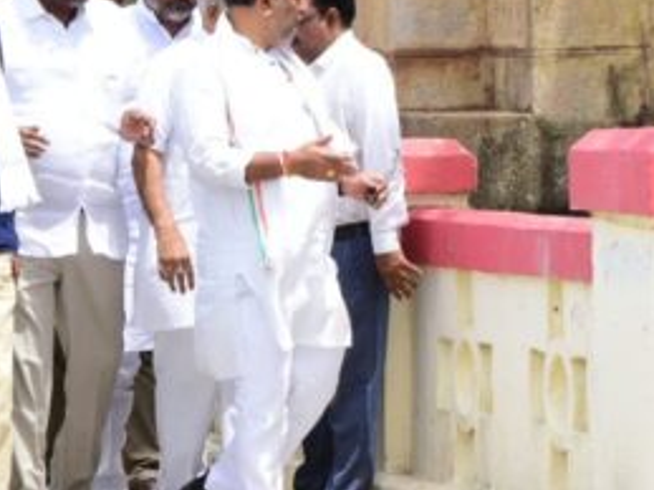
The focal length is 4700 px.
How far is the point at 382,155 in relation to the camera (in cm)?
1358

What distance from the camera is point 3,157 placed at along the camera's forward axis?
12.4 metres

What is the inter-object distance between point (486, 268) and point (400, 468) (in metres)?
0.93

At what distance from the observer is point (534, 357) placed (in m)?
13.1

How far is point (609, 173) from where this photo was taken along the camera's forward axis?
483 inches

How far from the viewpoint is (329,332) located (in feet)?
43.3

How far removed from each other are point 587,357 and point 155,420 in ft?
10.1

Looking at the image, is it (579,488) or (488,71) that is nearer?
(579,488)

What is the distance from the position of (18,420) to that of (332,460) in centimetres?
100

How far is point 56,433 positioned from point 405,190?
1.34 metres

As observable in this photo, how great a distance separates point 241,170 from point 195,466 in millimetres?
1120

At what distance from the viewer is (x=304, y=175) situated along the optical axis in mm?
12954

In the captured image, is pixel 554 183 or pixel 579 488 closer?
pixel 579 488

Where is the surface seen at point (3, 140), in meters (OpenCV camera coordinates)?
(-0.85, -0.28, 12.46)

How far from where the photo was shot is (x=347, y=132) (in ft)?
44.5

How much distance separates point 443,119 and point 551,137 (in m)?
0.38

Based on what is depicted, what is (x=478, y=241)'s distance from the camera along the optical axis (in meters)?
13.4

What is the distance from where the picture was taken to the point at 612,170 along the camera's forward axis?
12254 millimetres

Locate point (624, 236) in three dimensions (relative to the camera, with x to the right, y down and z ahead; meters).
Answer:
(0.78, -0.02, 12.25)

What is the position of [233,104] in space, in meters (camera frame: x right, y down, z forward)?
(-0.26, -0.39, 13.20)
